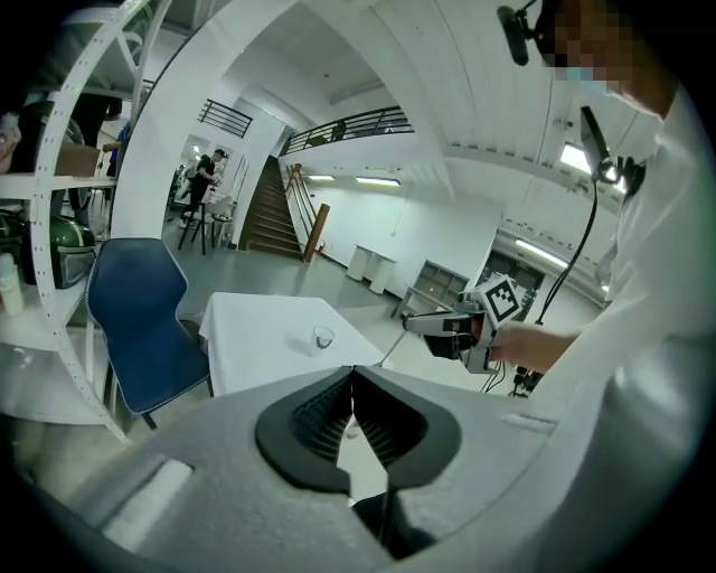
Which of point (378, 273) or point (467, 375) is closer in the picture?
point (467, 375)

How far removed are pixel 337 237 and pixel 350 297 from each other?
2533 millimetres

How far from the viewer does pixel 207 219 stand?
1693mm

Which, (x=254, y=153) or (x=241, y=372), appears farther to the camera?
(x=254, y=153)

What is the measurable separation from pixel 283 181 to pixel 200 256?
429.8 centimetres

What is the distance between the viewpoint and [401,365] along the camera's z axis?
1884mm

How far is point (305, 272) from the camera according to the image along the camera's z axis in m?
2.864

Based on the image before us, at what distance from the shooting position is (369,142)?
278.7cm

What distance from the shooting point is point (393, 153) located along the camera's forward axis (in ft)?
8.616

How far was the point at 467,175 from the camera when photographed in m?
2.246

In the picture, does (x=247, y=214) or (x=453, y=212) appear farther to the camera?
(x=453, y=212)

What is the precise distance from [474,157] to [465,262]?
180.3 cm

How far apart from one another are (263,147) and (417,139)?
2.402 metres

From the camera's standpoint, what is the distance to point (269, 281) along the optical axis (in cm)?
196.4

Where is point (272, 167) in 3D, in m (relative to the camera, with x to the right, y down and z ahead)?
(-2.771, -3.904, 4.553)

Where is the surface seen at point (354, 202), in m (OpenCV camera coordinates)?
(-0.072, -2.287, 4.325)

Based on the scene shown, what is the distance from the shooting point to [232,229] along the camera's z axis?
2.324 m

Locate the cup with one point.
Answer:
(323, 335)
